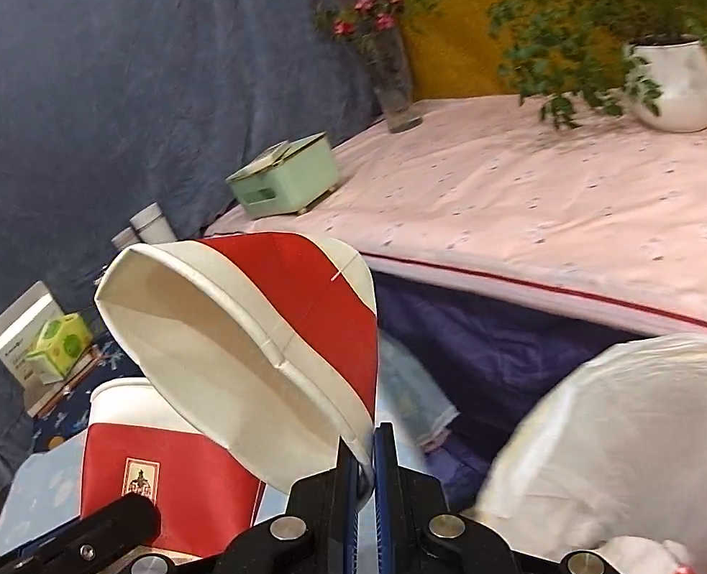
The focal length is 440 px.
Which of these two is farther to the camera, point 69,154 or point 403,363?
point 69,154

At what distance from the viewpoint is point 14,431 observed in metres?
0.85

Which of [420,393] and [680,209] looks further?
[420,393]

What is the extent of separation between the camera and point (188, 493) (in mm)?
144

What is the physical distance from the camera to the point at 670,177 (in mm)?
420

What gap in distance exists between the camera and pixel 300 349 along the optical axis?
11.1cm

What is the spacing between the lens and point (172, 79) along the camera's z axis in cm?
100.0

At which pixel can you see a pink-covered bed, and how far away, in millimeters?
(653, 207), 383 millimeters

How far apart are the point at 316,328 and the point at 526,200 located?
46.3cm

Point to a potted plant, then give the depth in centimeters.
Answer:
(674, 78), 45.2 centimeters

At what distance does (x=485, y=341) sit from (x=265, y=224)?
0.47 meters

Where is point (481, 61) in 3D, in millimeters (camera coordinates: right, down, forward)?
(325, -598, 1028)

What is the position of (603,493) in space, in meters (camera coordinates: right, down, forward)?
(0.219, 0.177, 0.315)

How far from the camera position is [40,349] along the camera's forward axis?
77.8 centimetres

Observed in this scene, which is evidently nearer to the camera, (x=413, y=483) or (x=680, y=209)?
(x=413, y=483)

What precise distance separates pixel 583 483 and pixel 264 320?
1.048 ft

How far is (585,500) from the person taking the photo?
0.31 m

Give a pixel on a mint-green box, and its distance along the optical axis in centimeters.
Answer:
(286,175), 77.7 centimeters

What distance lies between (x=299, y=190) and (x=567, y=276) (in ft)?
1.82

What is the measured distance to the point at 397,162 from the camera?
0.88 metres
